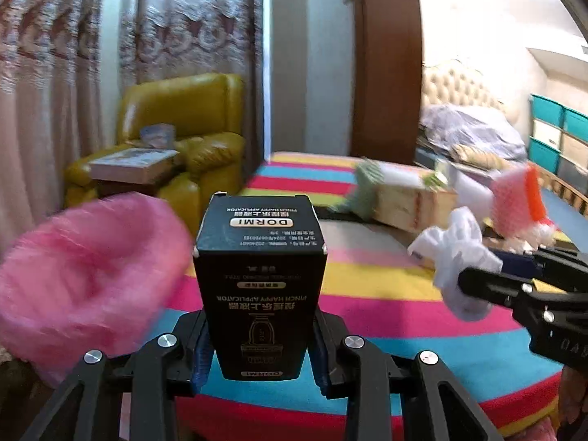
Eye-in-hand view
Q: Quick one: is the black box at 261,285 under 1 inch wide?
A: no
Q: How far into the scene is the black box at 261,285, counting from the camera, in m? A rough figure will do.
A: Depth: 0.07 metres.
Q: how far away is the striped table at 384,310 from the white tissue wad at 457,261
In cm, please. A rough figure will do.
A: About 8 centimetres, straight-line.
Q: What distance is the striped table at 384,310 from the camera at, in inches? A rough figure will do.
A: Approximately 7 inches.
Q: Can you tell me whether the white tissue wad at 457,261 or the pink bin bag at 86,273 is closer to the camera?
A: The white tissue wad is nearer.
